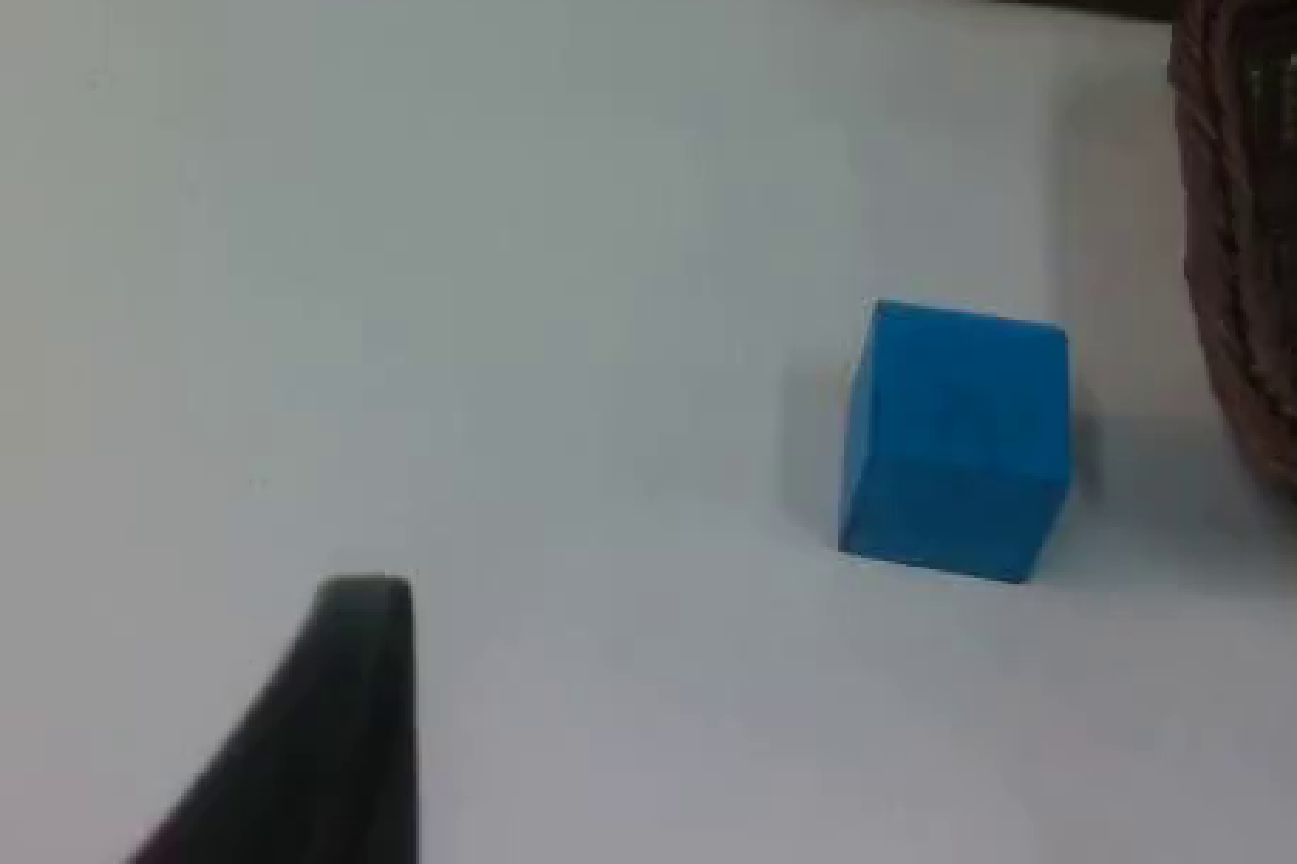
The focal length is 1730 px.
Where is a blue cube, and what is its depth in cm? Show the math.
Location: (952, 437)
Endpoints: (942, 570), (979, 315)
Span in the image = √((979 - 942)² + (570 - 315)²) = 258 px
Real span ≈ 6.7 cm
Distance = focal length · real span / span in the image = 1730 · 6.7 / 258 = 44.9 cm
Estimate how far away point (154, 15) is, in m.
0.605
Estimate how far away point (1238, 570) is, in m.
0.456
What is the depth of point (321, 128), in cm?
56.7
